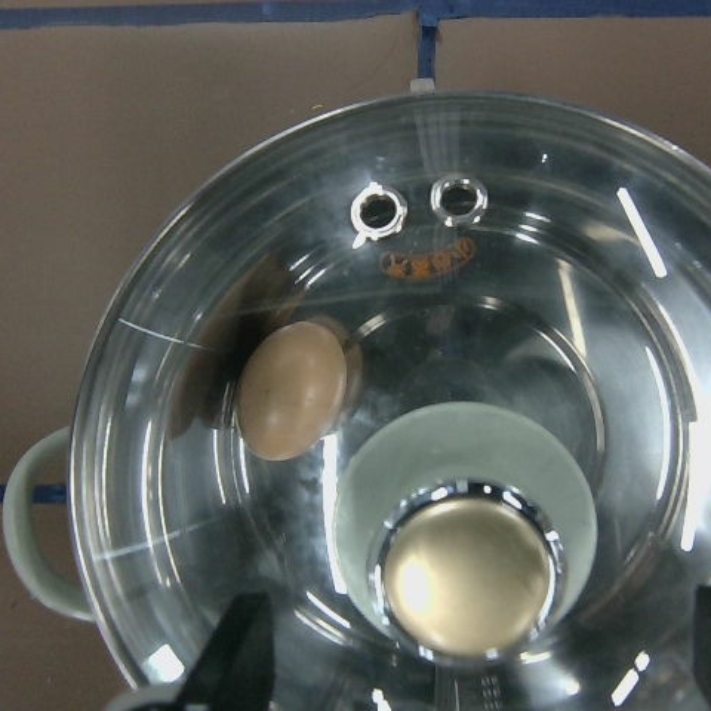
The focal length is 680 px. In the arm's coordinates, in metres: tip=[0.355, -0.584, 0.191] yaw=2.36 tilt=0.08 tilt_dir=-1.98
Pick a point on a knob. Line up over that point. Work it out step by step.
Knob: at (470, 575)
Going straight down, the gripper lands at: (478, 608)
Gap right in the image ≈ -0.002 m
Gap up in the image ≈ 0.012 m
Image right, in the arm's axes = (cos(yaw), sin(yaw)) = (cos(2.36), sin(2.36)) = (-0.710, 0.704)
Image up, in the arm's axes = (-sin(yaw), cos(yaw)) = (-0.704, -0.710)
Move = gap right × image right + gap up × image up = -0.002 × (-0.710, 0.704) + 0.012 × (-0.704, -0.710) = (-0.007, -0.010) m
New position = tip + move = (0.355, -0.584) + (-0.007, -0.010) = (0.348, -0.594) m
Distance to move = √((-0.007)² + (-0.010)²) = 0.012 m
Lined up already (within 0.02 m)? 0.012 < 0.02, so yes
